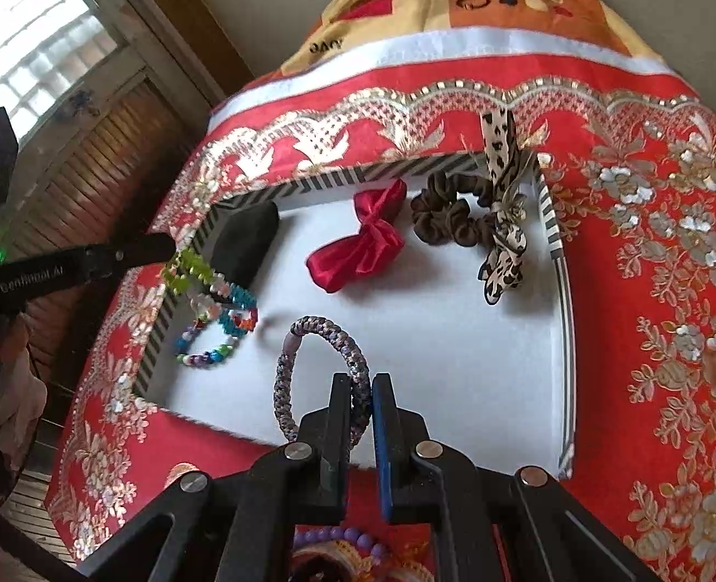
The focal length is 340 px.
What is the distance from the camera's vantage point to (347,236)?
262 millimetres

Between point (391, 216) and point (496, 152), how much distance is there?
0.098 m

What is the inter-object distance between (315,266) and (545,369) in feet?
0.583

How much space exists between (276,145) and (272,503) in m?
0.419

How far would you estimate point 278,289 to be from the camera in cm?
28.4

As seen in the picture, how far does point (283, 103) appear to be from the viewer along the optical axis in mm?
412

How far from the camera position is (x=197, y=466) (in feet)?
0.738

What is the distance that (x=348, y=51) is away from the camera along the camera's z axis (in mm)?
369

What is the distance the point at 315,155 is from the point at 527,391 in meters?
0.328

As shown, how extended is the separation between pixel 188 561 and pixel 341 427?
5.6 cm

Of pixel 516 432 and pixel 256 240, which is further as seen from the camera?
pixel 256 240

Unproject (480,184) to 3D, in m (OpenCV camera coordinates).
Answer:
(0.087, -0.075, 0.219)

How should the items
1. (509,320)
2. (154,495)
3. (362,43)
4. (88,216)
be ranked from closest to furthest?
(509,320) < (154,495) < (362,43) < (88,216)

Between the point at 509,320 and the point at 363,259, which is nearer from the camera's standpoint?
the point at 509,320

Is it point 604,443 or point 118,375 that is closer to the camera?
point 604,443

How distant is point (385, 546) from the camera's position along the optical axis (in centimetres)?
15.1

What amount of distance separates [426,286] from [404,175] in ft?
0.338

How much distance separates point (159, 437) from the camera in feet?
0.834

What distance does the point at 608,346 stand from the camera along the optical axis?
16.3 centimetres

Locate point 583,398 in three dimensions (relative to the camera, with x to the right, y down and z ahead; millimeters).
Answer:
(131, 61, 156)

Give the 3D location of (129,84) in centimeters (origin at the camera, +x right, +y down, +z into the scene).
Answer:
(-47.0, -43.2, 47.7)

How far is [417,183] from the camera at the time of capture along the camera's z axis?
275mm

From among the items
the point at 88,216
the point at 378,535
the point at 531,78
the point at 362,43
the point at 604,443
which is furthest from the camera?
the point at 88,216
